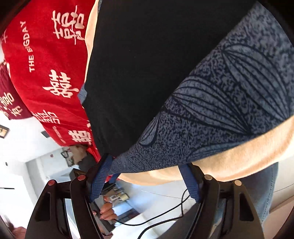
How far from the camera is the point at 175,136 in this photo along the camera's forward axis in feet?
0.247

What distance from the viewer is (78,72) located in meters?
0.421

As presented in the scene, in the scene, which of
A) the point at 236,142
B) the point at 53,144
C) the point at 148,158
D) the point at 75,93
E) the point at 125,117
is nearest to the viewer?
the point at 236,142

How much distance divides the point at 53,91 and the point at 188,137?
2.265 ft

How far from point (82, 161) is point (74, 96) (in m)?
1.088

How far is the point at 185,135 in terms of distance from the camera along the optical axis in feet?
0.224

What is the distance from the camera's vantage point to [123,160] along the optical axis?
196 millimetres

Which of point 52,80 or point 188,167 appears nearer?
point 188,167

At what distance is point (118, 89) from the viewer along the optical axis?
0.511 feet

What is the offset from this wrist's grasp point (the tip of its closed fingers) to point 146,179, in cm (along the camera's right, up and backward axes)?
(0.3, -10.1, -13.3)

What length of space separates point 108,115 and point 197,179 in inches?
7.05

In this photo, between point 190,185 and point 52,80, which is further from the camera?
point 52,80

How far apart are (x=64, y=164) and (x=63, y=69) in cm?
355.1

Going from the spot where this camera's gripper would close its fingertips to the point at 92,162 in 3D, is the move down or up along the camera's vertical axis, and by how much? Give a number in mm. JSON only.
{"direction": "down", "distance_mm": 442}

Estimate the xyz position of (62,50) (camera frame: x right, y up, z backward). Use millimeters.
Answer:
(-337, 308, -289)

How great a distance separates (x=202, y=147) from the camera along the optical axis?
2.43 inches

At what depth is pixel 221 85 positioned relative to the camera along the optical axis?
0.122 feet

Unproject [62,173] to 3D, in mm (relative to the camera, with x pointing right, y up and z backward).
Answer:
(-2757, -1624, -2807)

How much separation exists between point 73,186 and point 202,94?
0.327ft

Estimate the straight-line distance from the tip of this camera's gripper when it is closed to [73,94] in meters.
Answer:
0.603

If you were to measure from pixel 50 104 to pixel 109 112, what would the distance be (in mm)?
647

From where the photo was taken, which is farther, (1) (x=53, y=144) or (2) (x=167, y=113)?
(1) (x=53, y=144)

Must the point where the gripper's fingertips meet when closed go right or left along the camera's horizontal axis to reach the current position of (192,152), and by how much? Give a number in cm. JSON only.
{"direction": "right", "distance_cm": 3.1}

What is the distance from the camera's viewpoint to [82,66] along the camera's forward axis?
0.400m

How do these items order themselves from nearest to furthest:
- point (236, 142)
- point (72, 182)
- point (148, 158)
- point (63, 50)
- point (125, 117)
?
point (236, 142) → point (72, 182) → point (148, 158) → point (125, 117) → point (63, 50)

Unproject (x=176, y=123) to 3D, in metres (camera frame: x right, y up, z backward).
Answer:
(0.020, 0.001, -0.069)

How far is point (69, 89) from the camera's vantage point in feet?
1.593
